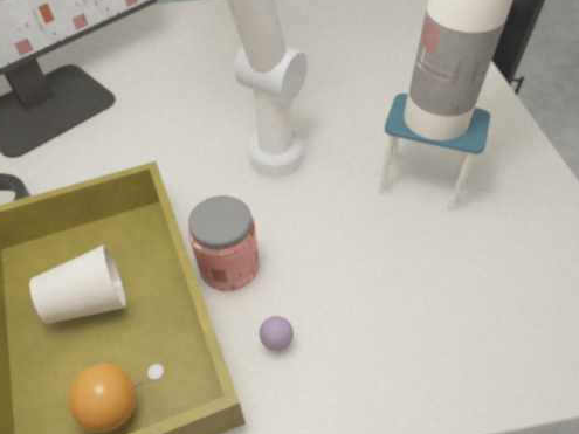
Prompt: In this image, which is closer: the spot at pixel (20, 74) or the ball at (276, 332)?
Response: ball at (276, 332)

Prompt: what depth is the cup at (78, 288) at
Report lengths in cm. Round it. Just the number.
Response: 59

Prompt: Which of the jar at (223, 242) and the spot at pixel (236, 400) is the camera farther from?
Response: jar at (223, 242)

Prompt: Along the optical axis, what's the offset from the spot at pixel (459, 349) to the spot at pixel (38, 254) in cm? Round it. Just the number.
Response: 10

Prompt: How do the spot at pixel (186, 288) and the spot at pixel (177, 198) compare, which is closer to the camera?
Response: spot at pixel (186, 288)

